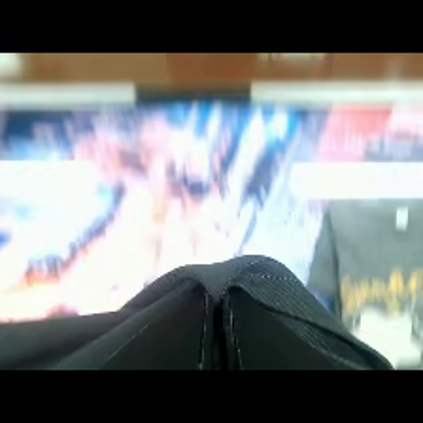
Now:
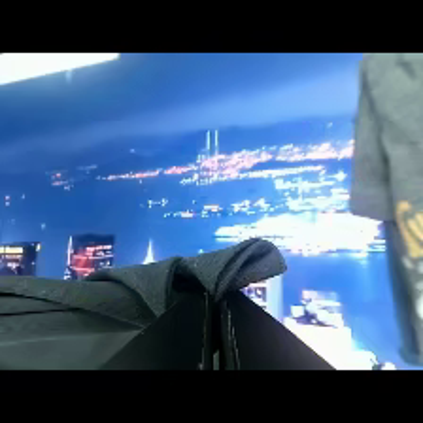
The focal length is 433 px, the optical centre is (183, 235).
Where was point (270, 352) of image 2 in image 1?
on the gripper
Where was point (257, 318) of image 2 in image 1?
on the gripper
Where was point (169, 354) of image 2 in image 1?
on the gripper
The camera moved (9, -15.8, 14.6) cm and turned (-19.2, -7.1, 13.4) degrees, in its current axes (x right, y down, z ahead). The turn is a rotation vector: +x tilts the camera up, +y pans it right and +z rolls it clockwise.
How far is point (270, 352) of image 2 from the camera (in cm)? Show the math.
In image 1: it moves with the camera, so can't triangulate
Estimated depth ≈ 11.1 cm
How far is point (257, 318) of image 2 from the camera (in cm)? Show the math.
In image 1: it moves with the camera, so can't triangulate
Estimated depth ≈ 13.2 cm
